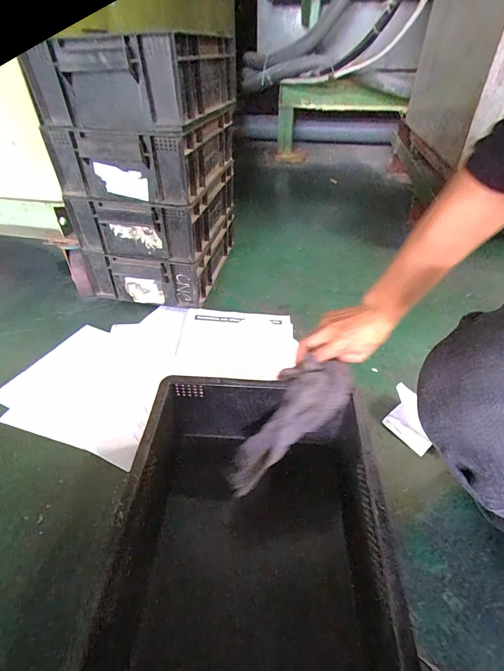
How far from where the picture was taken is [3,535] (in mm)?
413

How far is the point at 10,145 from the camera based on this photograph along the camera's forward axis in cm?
60.8

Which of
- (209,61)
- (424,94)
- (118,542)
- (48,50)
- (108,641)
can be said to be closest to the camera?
(108,641)

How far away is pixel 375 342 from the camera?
0.424 meters

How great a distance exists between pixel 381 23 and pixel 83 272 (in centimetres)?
145.6

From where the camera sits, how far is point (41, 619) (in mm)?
349

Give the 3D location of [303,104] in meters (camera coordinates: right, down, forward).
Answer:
(0.262, -1.184, 1.759)

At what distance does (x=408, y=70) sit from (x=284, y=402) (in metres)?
1.820

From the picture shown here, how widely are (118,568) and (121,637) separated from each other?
5.9 centimetres

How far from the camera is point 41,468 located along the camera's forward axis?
475 mm

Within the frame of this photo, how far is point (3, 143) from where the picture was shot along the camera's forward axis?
0.610m

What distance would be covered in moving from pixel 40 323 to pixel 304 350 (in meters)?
0.598

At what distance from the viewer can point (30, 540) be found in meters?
0.406

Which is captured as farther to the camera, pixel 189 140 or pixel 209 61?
pixel 209 61

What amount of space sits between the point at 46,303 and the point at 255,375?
49.0cm

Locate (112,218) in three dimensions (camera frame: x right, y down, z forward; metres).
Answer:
(-0.250, -0.210, 0.616)

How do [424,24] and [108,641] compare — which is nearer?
[108,641]

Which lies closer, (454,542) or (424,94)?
(454,542)

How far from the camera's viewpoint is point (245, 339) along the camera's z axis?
69.0cm

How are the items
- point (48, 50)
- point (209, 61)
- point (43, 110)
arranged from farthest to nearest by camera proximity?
1. point (209, 61)
2. point (43, 110)
3. point (48, 50)

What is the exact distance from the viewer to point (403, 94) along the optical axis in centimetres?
163.6

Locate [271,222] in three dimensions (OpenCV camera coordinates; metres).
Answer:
(0.067, -0.380, 1.159)

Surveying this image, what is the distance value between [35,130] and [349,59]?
4.857 feet
